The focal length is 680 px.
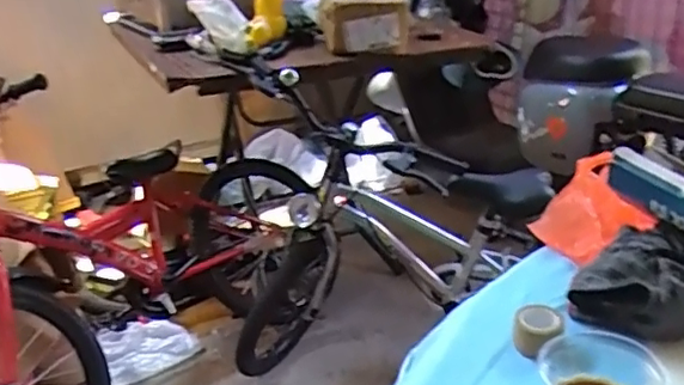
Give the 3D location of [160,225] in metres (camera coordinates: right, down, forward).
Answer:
(-0.537, 0.097, 2.021)

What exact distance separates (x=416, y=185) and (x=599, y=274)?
2.349m

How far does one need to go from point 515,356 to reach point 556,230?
20.1 cm

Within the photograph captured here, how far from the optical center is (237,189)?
2.659 m

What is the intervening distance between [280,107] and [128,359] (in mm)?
892

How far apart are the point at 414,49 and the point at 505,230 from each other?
1.995 ft

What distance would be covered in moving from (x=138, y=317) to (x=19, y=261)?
382 millimetres

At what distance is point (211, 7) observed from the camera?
1808 mm

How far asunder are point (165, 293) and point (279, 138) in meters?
1.183

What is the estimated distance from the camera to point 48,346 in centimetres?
166.3

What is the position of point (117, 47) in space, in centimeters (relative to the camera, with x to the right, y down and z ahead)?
(-83.9, -54.4, 255.1)

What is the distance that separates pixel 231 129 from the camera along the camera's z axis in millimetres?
2404

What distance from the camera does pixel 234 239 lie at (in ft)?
6.671

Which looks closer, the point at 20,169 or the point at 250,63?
the point at 250,63

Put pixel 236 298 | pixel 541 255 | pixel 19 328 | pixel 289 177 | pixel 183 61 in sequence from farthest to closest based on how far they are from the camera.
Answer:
pixel 289 177 > pixel 236 298 > pixel 183 61 > pixel 19 328 > pixel 541 255

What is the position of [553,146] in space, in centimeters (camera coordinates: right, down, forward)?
(68.3, -14.9, 220.8)

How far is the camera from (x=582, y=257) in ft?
2.125

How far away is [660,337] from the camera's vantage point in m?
0.539

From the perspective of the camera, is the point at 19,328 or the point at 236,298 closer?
the point at 19,328

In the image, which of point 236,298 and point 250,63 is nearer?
point 250,63

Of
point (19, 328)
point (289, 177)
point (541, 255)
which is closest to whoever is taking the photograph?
point (541, 255)

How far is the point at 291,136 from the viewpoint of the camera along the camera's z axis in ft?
9.697

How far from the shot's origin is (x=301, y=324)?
188.1cm
